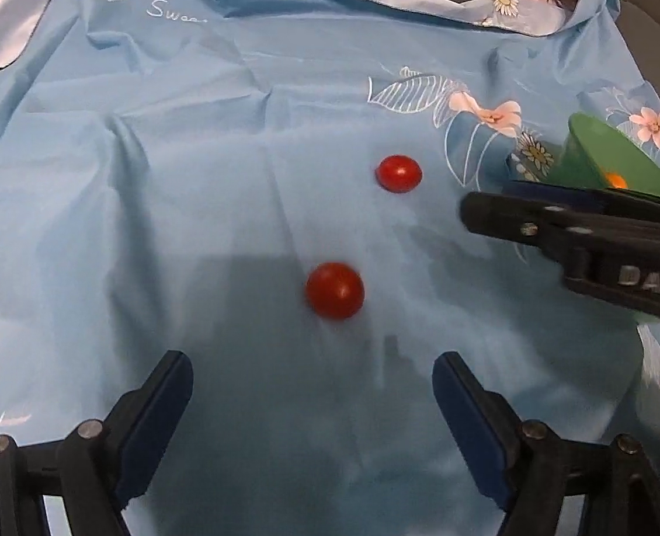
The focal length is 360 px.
Q: Any idea how far the spot at (161, 55) is from the spot at (120, 471), in inches? Leave out the unit.
A: 13.6
Q: Is the spot at (96, 54) more than 20 inches from where the picture was taken?
A: no
Q: What is the true 3D distance from the spot at (305, 480) to the spot at (96, 54), in inches? Leave out the unit.
A: 16.4
Q: How far away does the spot at (531, 348) sit from the point where this was shot, in inches? Leave out the unit.
A: 7.3
Q: Between the spot at (120, 471) and the spot at (41, 145), which is further from where the shot was taken?
A: spot at (41, 145)
